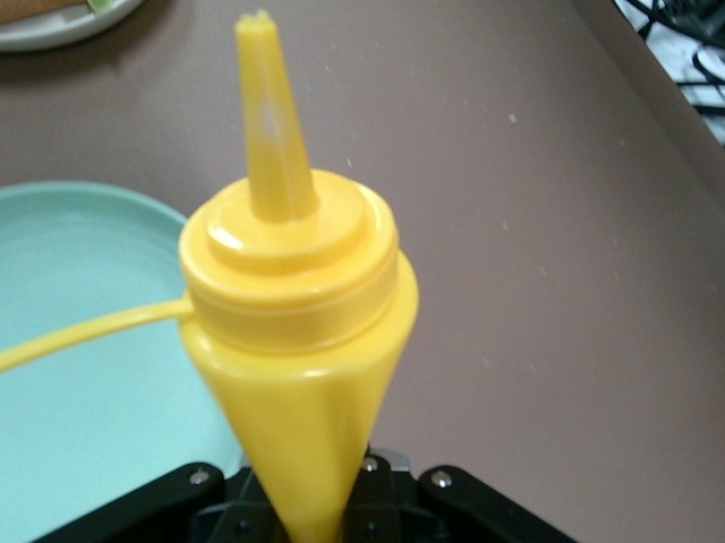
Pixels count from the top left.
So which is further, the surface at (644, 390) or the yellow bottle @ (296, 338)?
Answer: surface at (644, 390)
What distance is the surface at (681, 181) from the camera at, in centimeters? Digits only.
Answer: 31.4
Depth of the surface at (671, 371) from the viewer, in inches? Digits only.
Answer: 10.5
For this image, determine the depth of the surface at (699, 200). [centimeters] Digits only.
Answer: 31.1
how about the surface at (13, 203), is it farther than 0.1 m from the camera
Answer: yes
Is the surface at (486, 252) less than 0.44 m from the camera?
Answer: yes
